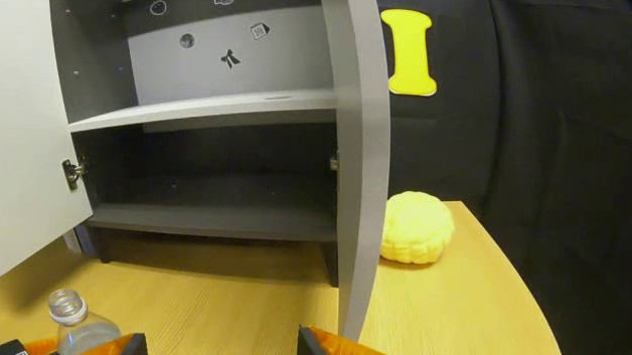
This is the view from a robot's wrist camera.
Which one is less deep in the scene, pixel x=45, y=60 or pixel x=189, y=40?
pixel x=45, y=60
Of pixel x=374, y=21 and pixel x=8, y=173, is the latter farther from the camera?
yes
how far away is pixel x=402, y=43 from the camera in this shot
~33 in
Which one is more in the foreground, pixel x=9, y=337 or pixel x=211, y=19?
pixel x=9, y=337
What is the direct line distance between pixel x=45, y=60 and pixel x=189, y=40?
~13 in
